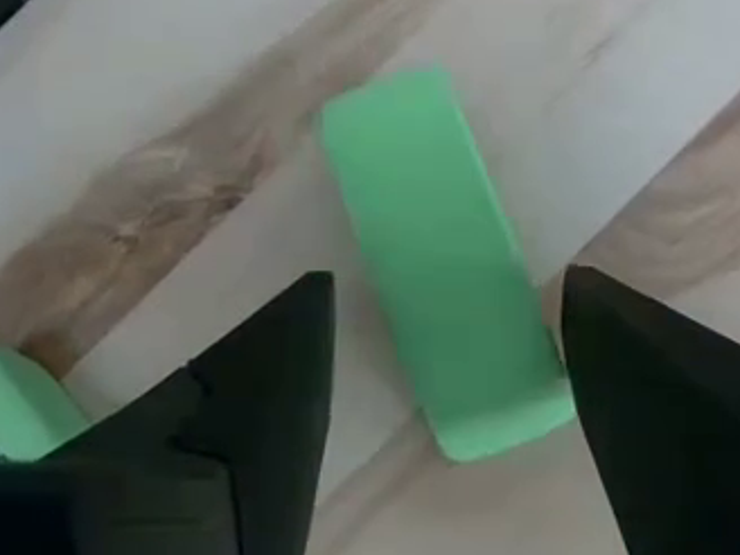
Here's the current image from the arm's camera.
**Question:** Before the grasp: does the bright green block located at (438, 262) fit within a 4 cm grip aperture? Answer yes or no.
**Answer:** Yes.

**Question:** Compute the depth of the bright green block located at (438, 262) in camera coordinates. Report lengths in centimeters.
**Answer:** 10.0 cm.

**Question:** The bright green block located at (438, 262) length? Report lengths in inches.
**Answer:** 2.1 in.

